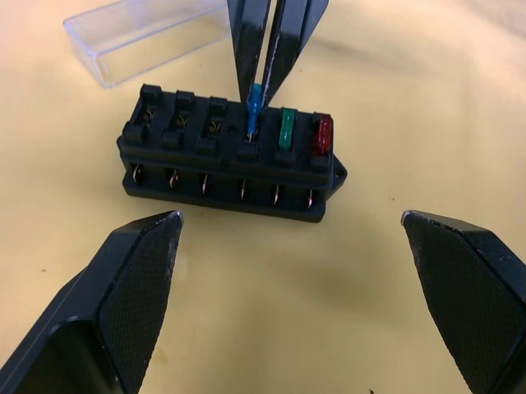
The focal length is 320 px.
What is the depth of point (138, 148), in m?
0.131
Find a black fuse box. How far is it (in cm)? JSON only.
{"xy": [230, 168], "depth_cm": 13.3}
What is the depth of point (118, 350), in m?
0.060
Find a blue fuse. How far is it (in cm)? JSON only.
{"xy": [253, 110], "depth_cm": 12.6}
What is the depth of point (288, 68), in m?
0.116
